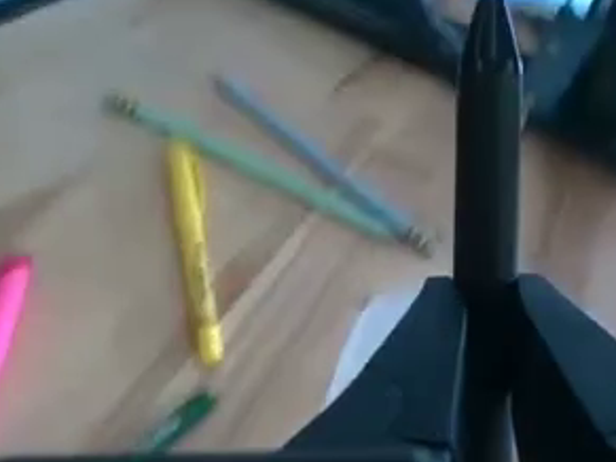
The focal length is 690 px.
What's the depth to the spot at <70, 282>?
Options: 0.314 meters | 0.588 meters
0.314 meters
Let me check the distance from the spot at <610, 102> to the spot at <481, 143>.
Options: 0.857 meters | 0.417 meters
0.417 meters
Seen from the camera, which is farther off, the dark pen at <485, 143> or the spot at <610, 102>?
Options: the dark pen at <485, 143> | the spot at <610, 102>
the spot at <610, 102>
Does the spot at <303, 371> lie beyond 0.73 meters of the camera?
Options: No | Yes
No
Check if the spot at <481, 143> is closer to camera than the spot at <424, 24>.
Options: No | Yes
Yes
What's the depth to the spot at <77, 344>?
Options: 0.143 meters | 0.070 meters | 0.034 meters | 0.294 meters
0.294 meters
